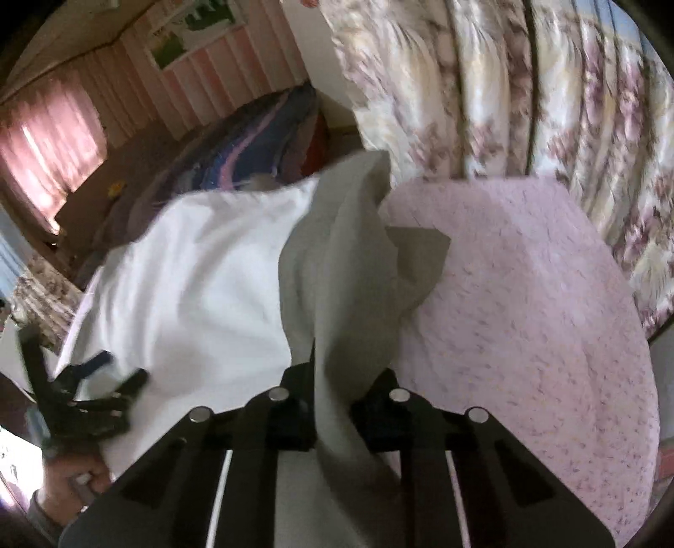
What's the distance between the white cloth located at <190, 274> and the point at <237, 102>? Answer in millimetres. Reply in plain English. Straight-line distance, the white cloth located at <190, 274> to the point at <237, 102>: 3388 mm.
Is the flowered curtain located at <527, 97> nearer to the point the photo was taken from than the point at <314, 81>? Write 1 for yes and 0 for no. 1
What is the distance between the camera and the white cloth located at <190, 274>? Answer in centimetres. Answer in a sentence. The range from the camera to the white cloth located at <190, 274> is 24.0 cm.
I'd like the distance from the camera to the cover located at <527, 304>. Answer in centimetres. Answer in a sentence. The z-distance from the camera to the cover located at <527, 304> is 16.9 cm.
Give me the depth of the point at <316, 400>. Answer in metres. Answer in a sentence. Along the camera's viewing axis, the point at <316, 400> is 0.077 m out.
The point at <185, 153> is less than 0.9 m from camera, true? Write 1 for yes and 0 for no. 0
